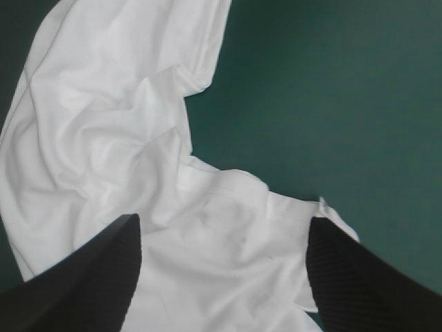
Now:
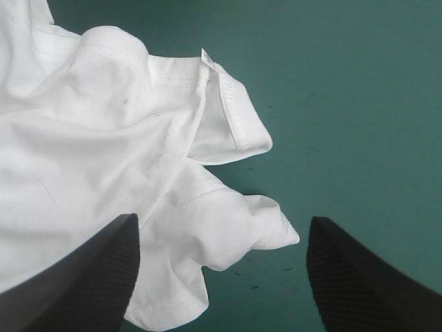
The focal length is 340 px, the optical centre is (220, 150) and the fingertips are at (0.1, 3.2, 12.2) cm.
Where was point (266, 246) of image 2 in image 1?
out of view
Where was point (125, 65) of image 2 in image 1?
[248, 207]
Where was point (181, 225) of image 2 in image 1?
out of view
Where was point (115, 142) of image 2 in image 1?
[230, 279]
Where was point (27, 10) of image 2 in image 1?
[178, 153]
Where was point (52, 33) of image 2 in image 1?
[190, 165]
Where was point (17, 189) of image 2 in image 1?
[140, 300]
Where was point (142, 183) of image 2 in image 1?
[247, 321]
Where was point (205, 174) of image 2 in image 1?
[308, 323]
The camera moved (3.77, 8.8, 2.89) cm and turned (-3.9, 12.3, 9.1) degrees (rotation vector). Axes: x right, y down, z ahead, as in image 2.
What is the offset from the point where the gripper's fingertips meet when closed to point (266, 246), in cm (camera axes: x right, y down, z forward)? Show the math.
In image 1: out of view, so can't triangulate
Depth by eye ≈ 26.3 cm
Right of the camera = (x − centre x) × depth ÷ focal length = (266 − 220) × 26.3 ÷ 340 = 3.6 cm
Down from the camera = (y − centre y) × depth ÷ focal length = (246 − 150) × 26.3 ÷ 340 = 7.4 cm
From the fingertips = (right, down, depth) − fingertips = (3.6, 7.4, 26.3) − (0.1, 3.2, 12.2) = (3.5, 4.2, 14.1) cm
Is that point where the fingertips would close? no
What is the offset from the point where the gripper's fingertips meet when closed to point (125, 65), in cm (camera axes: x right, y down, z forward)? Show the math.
In image 1: (248, 207)
Lens distortion: small
Without the rotation = (248, 207) rotated by (3.9, -12.3, -9.1) degrees = (182, 184)
Shift in y = 184 − 65 = 119 px
Pixels from centre = 184 − 150 = 34 px
Depth = (focal length × move down − pixels from centre × move ahead) ÷ shift = (340 × 8.8 − 34 × 2.89) ÷ 119 = (2992 − 98.26) ÷ 119 = 2893.74 ÷ 119 = 24.3 cm
Right of the camera = (x − centre x) × depth ÷ focal length = (125 − 220) × 24.3 ÷ 340 = -6.8 cm
Down from the camera = (y − centre y) × depth ÷ focal length = (65 − 150) × 24.3 ÷ 340 = -6.1 cm
From the fingertips = (right, down, depth) − fingertips = (-6.8, -6.1, 24.3) − (0.1, 3.2, 12.2) = (-6.9, -9.3, 12.1) cm
Is that point where the fingertips would close? no
